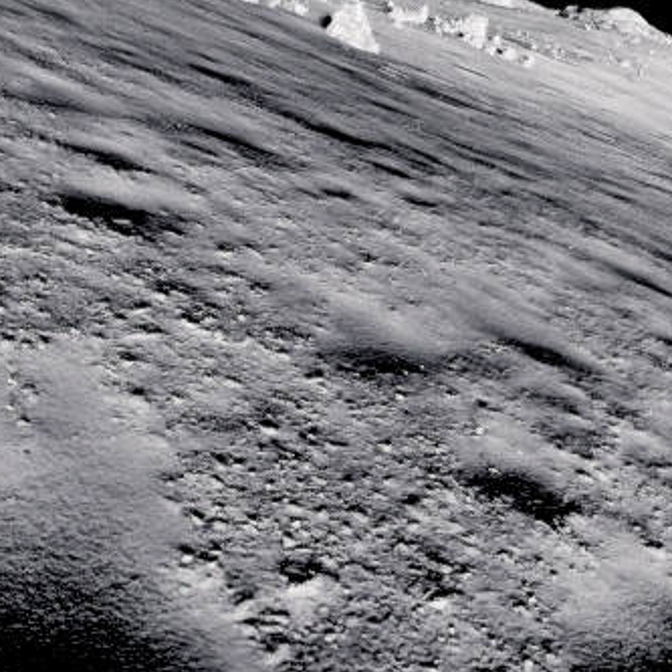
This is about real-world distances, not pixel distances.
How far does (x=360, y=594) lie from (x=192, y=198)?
3.62 meters

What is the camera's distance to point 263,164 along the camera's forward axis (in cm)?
665

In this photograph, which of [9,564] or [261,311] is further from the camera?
[261,311]

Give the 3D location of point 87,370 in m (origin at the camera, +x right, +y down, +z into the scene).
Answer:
(-1.14, 0.15, 3.10)

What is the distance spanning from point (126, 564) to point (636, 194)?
15.6 metres

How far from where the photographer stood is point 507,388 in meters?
4.40

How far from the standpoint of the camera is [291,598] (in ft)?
8.04

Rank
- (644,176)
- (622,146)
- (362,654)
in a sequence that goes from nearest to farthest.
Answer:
1. (362,654)
2. (644,176)
3. (622,146)

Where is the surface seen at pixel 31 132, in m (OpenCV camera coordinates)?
(-2.42, -1.64, 5.21)

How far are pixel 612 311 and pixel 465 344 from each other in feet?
9.19

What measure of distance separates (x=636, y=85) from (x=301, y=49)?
34.8m

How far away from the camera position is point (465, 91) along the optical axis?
19.9 m

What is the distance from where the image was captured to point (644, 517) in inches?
144

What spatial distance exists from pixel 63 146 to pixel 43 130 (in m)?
0.31

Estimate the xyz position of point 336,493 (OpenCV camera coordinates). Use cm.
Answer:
(1, 70, 298)

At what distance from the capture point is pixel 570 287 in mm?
6884

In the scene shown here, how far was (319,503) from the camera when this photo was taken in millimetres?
2894

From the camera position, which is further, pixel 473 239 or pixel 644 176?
pixel 644 176

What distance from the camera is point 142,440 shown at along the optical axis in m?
2.84

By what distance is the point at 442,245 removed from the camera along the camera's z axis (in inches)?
257

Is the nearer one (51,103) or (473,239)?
(51,103)

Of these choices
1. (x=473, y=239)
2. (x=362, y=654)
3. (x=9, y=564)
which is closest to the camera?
(x=9, y=564)

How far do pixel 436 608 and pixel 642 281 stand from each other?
6.98 meters
